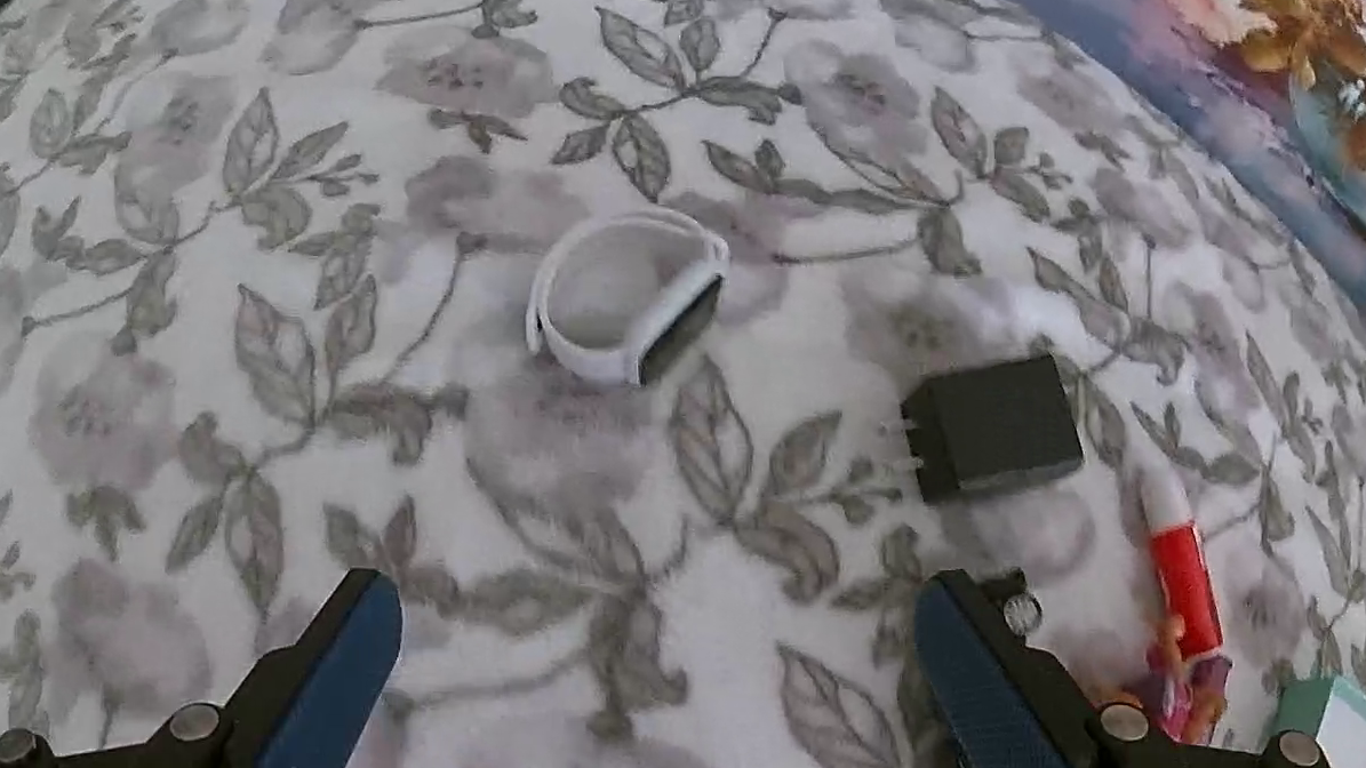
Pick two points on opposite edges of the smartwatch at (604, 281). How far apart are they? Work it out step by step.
Actual size ≈ 5.2 cm
Opposite edges: (548, 253), (701, 330)
Size in pixels = √((701 − 548)² + (330 − 253)²) = 171 px
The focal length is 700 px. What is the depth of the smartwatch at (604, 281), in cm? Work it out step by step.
Distance = focal length × actual size / size in pixels = 700 × 5.2 / 171 = 21.3 cm
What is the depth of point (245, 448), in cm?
19.6
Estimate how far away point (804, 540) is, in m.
0.208
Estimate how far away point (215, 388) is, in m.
0.202
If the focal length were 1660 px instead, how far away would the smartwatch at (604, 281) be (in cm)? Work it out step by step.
Distance = focal length × actual size / size in pixels = 1660 × 5.2 / 171 = 50.5 cm
